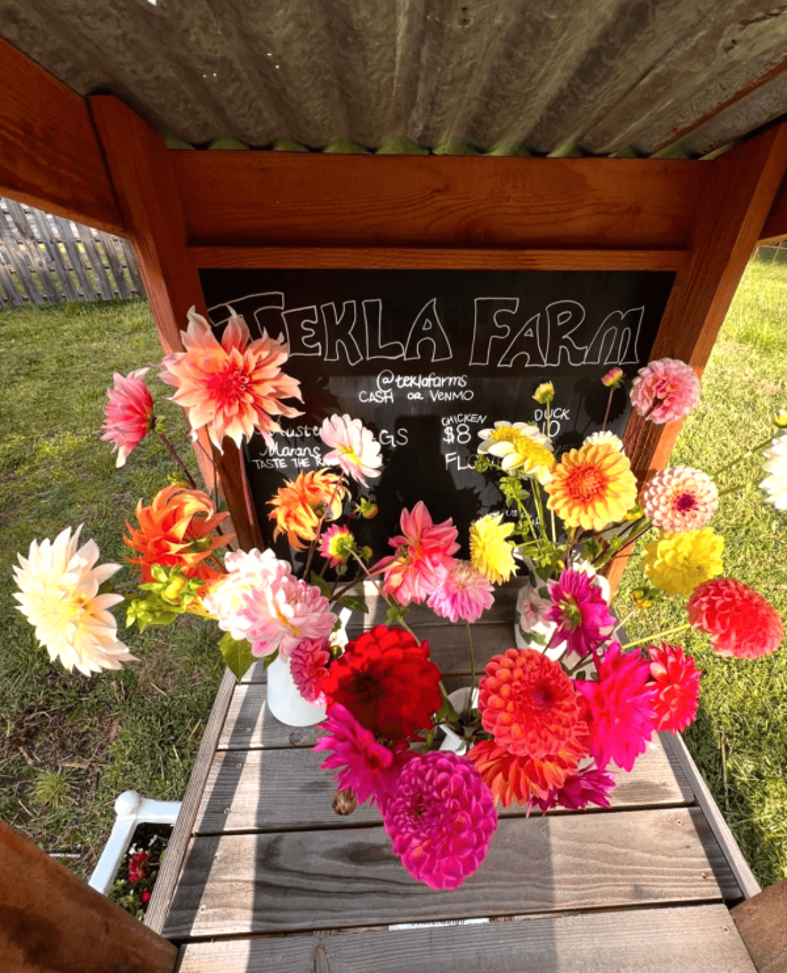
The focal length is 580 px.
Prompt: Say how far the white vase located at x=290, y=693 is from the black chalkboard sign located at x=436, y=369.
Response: about 500 millimeters

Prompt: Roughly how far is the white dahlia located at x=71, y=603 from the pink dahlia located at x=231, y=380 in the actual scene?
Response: about 253 millimeters

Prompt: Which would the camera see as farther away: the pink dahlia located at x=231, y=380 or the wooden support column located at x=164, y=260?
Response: the wooden support column

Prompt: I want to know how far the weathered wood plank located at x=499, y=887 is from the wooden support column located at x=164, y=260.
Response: about 824 millimeters

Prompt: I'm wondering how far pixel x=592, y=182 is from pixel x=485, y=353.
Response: about 252 millimeters

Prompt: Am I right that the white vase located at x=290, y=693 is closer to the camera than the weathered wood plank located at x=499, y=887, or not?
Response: no

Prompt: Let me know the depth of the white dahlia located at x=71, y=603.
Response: about 515 millimeters

